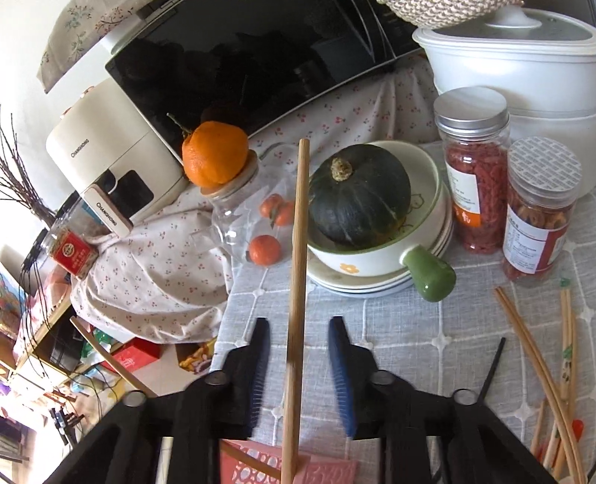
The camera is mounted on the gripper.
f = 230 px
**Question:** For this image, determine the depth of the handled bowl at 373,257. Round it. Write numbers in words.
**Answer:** twenty-one centimetres

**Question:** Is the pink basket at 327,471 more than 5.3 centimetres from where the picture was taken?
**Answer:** yep

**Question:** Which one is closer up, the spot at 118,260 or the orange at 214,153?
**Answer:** the orange at 214,153

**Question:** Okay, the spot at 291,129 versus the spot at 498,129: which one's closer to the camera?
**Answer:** the spot at 498,129

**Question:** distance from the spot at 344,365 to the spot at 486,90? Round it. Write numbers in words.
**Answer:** twenty-one centimetres

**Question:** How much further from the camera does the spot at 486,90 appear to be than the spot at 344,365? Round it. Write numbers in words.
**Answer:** five centimetres

